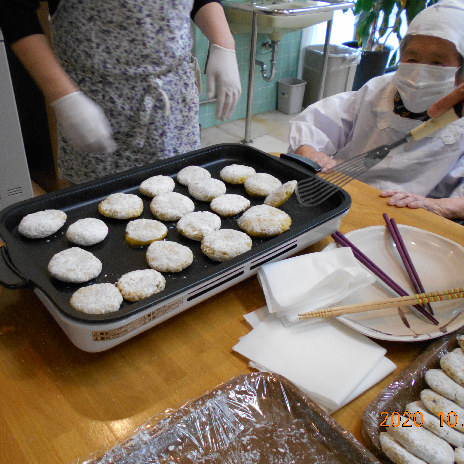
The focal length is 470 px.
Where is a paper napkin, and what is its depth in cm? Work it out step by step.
Pixel: (314, 356)
Edges: (241, 339), (372, 370)
Span in the image = sqrt((372 - 241)**2 + (370 - 339)**2) = 135 px
True span ~ 15.7 cm
Distance from the camera = focal length * true span / span in the image = 470 * 15.7 / 135 = 54.7 cm
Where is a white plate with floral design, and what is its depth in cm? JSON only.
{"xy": [432, 275], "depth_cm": 67.8}
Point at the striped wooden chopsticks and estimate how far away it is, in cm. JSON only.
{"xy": [411, 299], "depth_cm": 59.0}
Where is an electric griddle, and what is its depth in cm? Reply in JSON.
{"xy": [127, 258], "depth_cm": 64.8}
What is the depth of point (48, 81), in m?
0.72
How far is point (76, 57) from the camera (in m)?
0.79
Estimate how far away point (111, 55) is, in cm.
76.9
